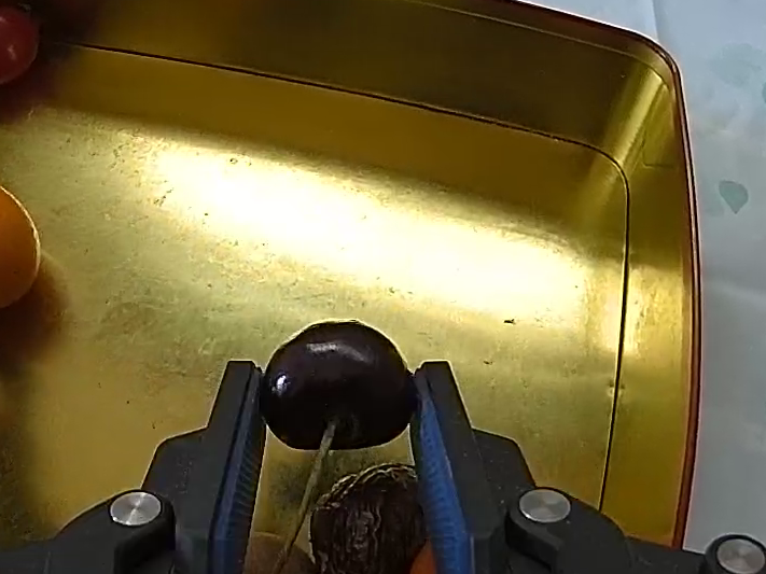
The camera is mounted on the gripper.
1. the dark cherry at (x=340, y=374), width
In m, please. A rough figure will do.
0.03 m
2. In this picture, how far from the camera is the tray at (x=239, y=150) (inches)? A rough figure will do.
8 in
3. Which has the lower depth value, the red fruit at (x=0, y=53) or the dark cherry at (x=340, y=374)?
the dark cherry
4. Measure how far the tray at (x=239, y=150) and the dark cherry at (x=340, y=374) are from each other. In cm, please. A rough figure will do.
11 cm
